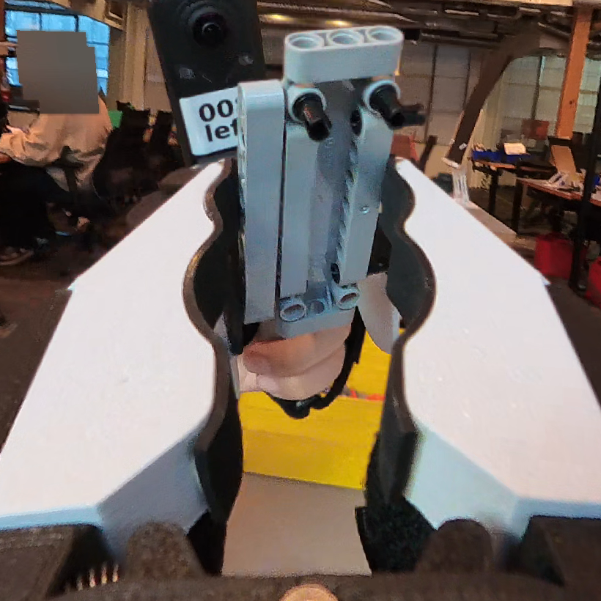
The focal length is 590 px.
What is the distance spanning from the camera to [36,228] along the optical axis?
147.86 inches

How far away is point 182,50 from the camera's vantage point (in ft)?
0.772

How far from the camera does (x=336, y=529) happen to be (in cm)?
56.5

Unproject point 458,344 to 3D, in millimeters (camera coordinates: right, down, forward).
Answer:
(22, 6, 84)

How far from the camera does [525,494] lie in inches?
2.65

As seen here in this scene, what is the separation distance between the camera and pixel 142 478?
7.0 cm

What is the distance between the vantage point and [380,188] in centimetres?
13.3

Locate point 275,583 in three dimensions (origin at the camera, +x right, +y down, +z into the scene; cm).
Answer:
(-0.2, 2.5, 5.8)

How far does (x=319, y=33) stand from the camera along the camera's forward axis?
109 millimetres

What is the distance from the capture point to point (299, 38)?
10.9cm

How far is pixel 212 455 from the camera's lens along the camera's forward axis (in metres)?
0.076
